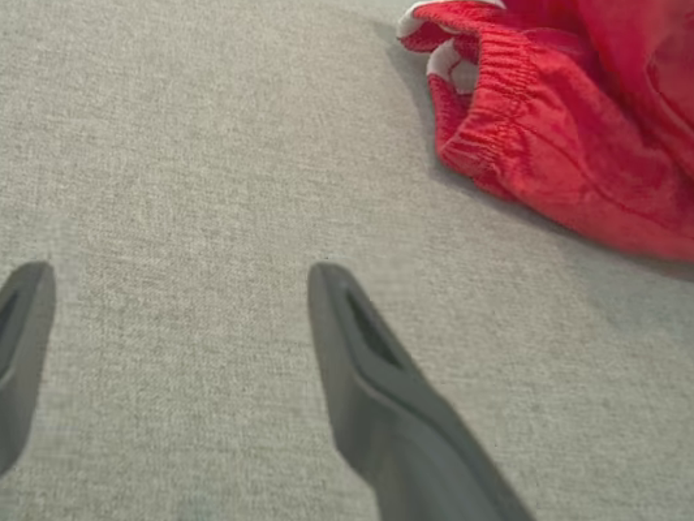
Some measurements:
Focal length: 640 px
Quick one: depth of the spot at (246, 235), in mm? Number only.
204
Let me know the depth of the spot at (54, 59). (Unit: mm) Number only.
218
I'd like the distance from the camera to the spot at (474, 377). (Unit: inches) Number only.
8.3
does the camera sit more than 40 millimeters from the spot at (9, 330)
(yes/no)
yes
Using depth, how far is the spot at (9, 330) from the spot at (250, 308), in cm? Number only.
11.0
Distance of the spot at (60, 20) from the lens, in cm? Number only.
23.7
